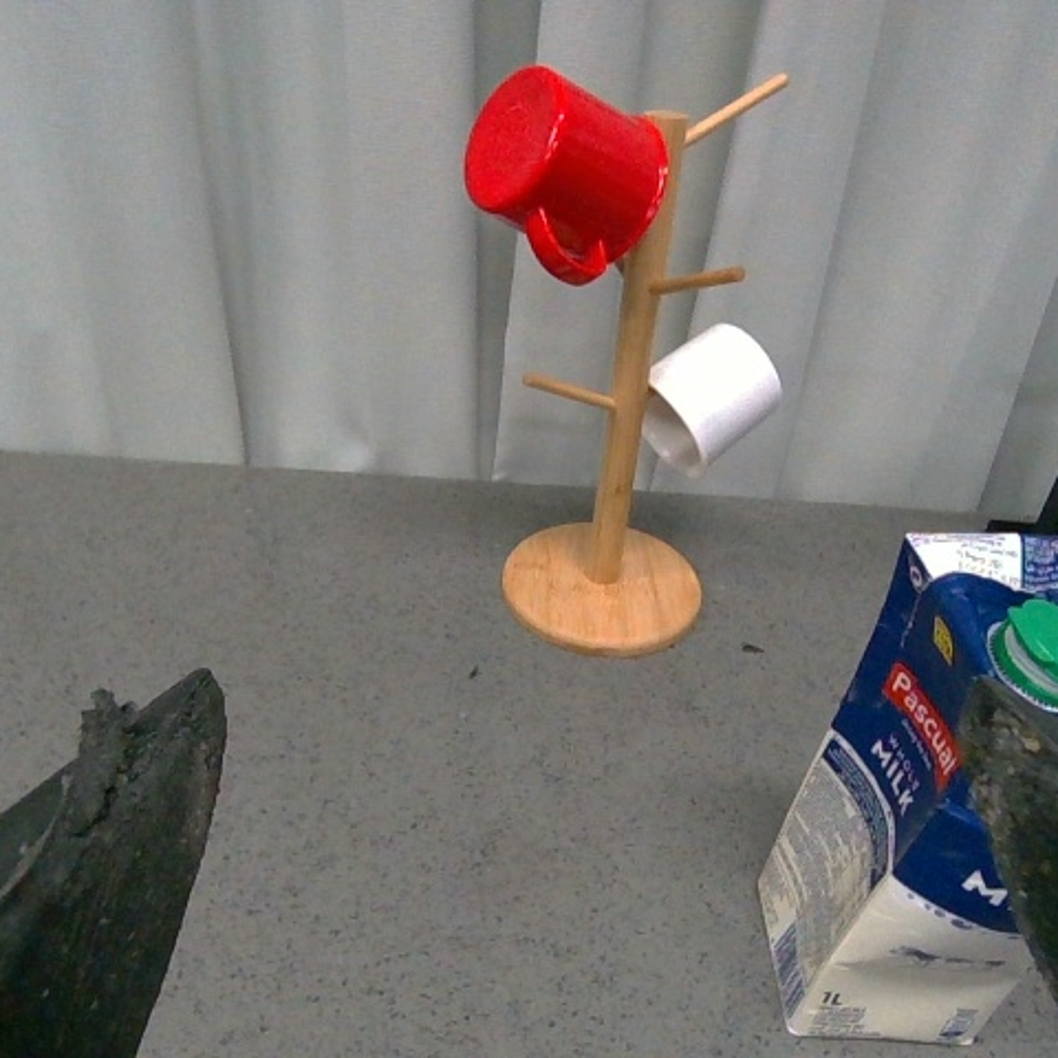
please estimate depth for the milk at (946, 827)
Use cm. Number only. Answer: 26.5
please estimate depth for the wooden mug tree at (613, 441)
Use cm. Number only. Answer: 51.2
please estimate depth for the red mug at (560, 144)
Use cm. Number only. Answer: 37.0
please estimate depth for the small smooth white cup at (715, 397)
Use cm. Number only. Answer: 49.5
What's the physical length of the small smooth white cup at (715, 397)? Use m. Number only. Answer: 0.089
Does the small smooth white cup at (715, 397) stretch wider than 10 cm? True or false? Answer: False
